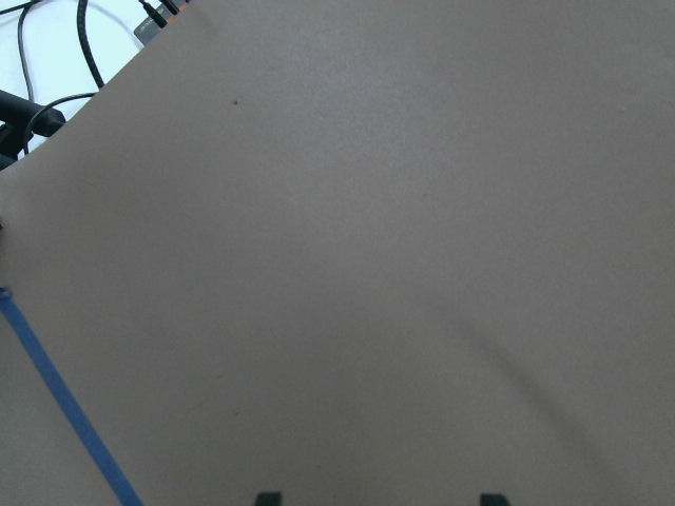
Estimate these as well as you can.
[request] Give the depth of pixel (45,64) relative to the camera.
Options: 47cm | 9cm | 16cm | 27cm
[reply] 47cm
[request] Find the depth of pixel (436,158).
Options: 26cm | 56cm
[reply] 26cm
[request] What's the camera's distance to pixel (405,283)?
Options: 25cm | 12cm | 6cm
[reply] 25cm
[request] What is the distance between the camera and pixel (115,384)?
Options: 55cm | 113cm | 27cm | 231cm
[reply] 27cm
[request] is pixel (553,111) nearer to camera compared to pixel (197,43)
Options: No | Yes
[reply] Yes
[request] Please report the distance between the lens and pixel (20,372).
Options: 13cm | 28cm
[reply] 28cm
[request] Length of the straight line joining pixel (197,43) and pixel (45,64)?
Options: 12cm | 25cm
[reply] 25cm
